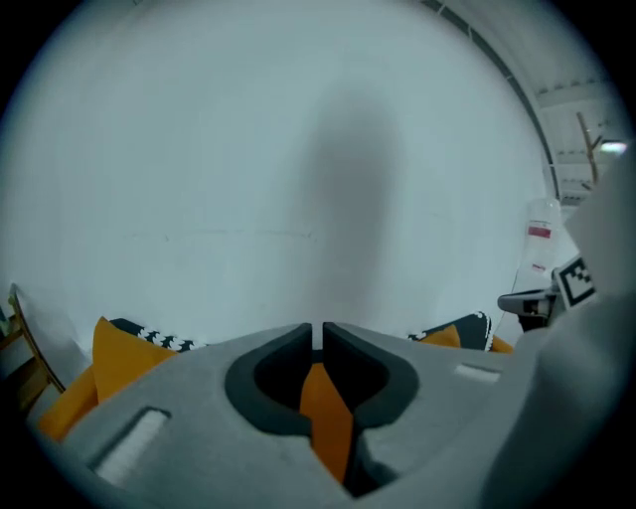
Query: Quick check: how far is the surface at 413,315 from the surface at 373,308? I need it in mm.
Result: 157
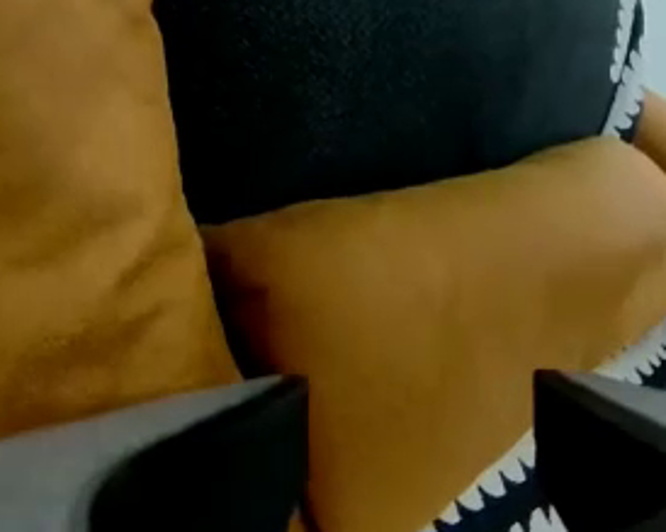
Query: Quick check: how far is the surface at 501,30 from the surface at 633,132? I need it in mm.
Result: 205
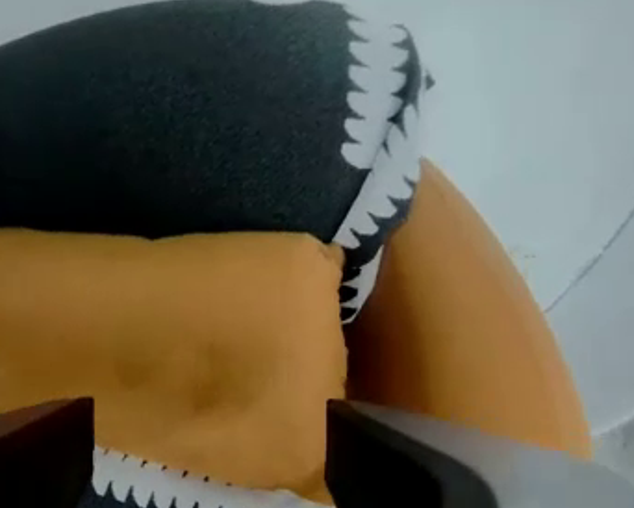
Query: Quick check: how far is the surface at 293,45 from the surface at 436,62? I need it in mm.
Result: 149
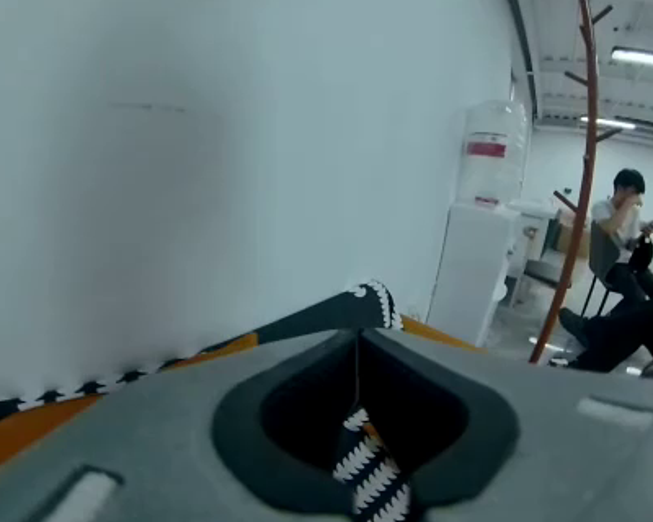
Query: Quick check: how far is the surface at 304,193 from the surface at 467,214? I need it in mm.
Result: 822
